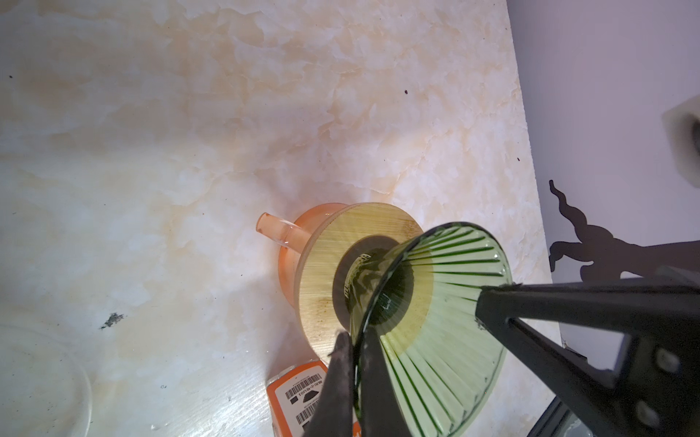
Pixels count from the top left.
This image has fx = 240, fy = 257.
What is the depth value of the spot at (419, 76) in m? Roughly is fine.
=> 0.31
How distant is the spot at (218, 86) from the spot at (85, 281) in m? Roughly is fine.
=> 0.16
Which of the two, the spot at (85, 281) or the spot at (418, 115), is further from the camera?
=> spot at (418, 115)
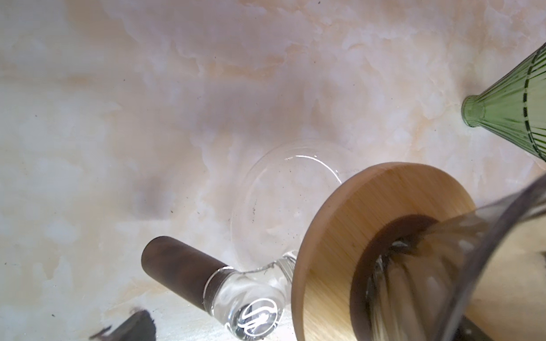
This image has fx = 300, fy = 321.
What is the depth value of the spot at (157, 109) in m? Roughly is fine.
=> 0.20
How distant is the spot at (44, 332) from the spot at (157, 109) in m? Roughly is fine.
=> 0.14
Which of the two, the spot at (44, 332) or the spot at (356, 295), is further from the camera?
=> spot at (44, 332)
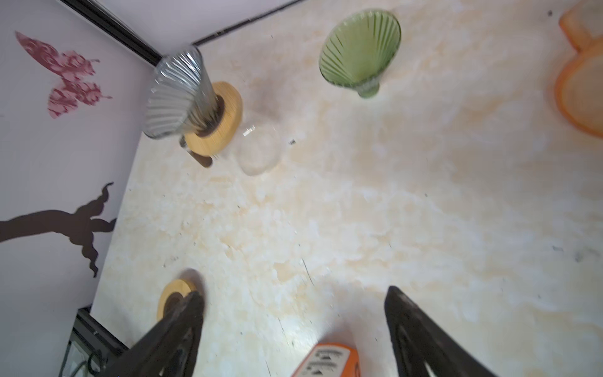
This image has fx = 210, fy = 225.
What is the depth value of the spot at (458, 123) in m? Roughly is fine.
=> 0.25
How distant is the spot at (99, 336) from the spot at (434, 186) in m? Roughly is fine.
=> 0.75
Which of the two, the spot at (272, 326) or the spot at (57, 35), is further from the camera?
=> spot at (57, 35)
